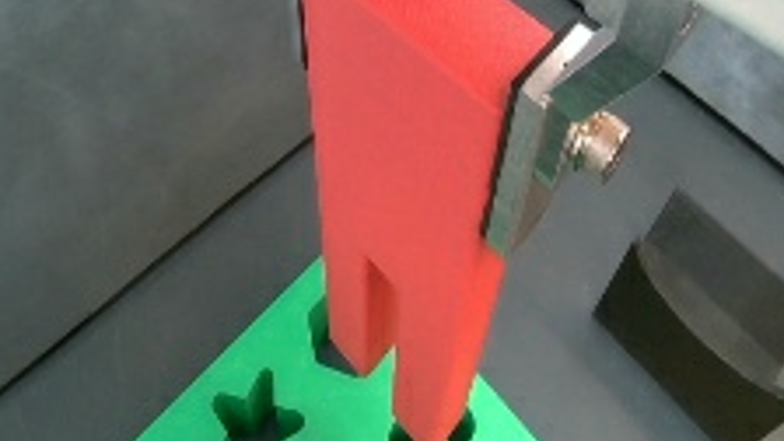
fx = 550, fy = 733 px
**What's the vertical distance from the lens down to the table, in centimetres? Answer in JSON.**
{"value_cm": 36.3}

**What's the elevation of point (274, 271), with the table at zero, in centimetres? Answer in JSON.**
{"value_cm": 0.0}

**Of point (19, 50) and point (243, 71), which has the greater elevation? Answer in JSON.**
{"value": "point (19, 50)"}

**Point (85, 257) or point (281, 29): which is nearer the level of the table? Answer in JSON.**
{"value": "point (85, 257)"}

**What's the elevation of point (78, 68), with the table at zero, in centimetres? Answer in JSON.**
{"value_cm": 9.8}

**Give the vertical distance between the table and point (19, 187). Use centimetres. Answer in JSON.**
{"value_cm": 7.0}

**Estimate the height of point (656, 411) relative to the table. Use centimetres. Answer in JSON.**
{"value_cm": 0.0}

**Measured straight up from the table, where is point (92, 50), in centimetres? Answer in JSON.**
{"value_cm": 10.1}

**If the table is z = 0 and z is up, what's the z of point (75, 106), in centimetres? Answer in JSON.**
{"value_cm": 8.5}

